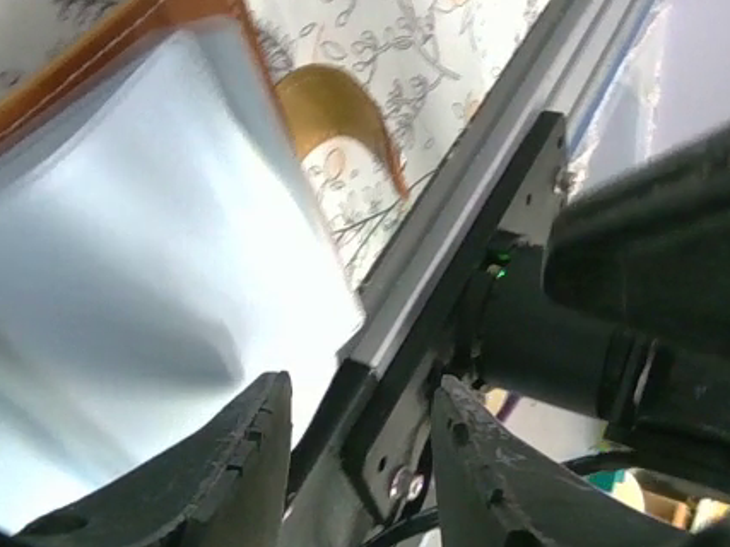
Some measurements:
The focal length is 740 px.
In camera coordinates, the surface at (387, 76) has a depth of 22.6 centimetres.
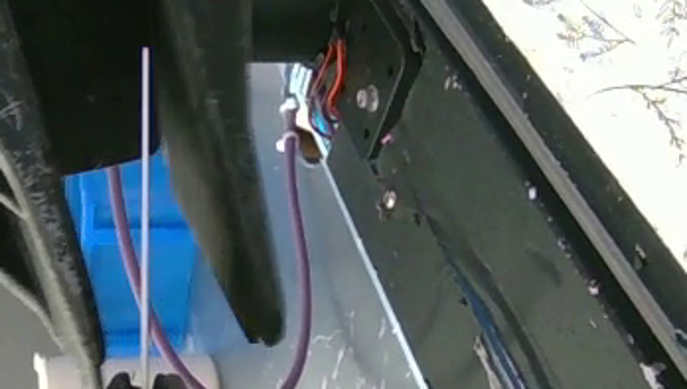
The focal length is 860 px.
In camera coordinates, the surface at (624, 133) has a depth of 31.9 centimetres.
